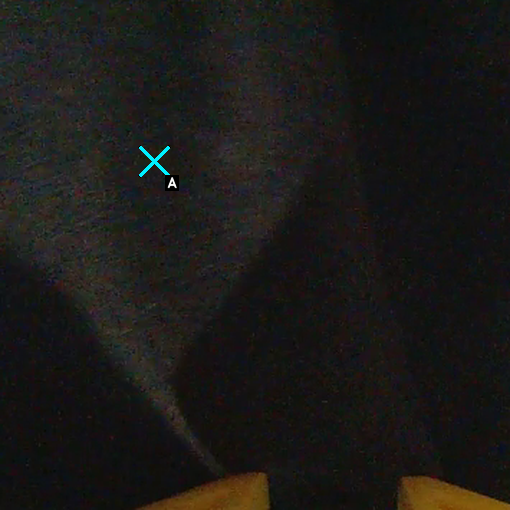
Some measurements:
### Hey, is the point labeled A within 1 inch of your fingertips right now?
Nope.

